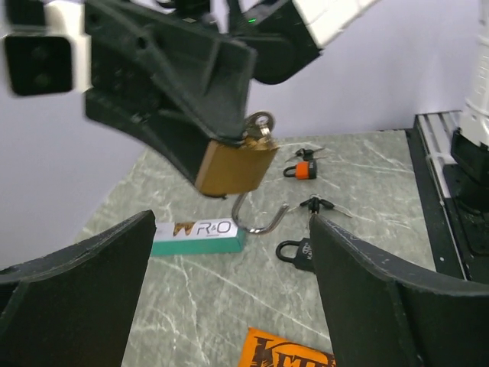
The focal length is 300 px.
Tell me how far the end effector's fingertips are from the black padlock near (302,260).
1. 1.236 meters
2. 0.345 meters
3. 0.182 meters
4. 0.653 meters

2. 0.345 meters

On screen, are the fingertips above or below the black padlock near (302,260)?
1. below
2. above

2. above

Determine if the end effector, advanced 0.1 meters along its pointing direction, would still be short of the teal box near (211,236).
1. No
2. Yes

2. Yes

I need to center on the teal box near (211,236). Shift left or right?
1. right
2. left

2. left

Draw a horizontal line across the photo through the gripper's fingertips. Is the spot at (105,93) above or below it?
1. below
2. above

2. above

